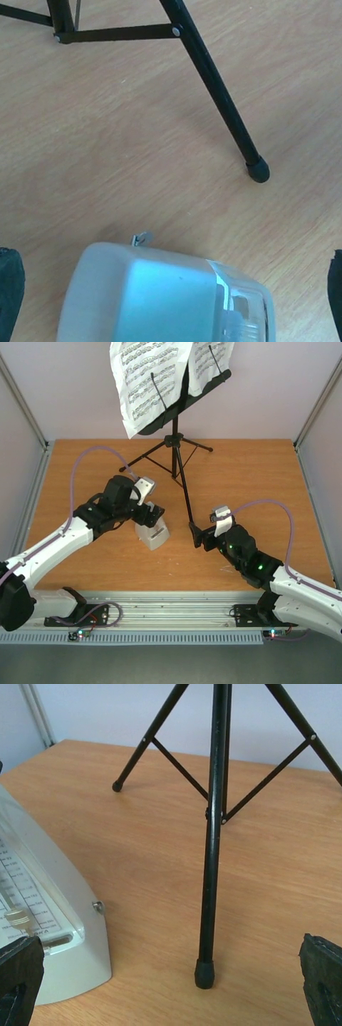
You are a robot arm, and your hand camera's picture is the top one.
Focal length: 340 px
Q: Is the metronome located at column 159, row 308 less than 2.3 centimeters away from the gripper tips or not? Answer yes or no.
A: Yes.
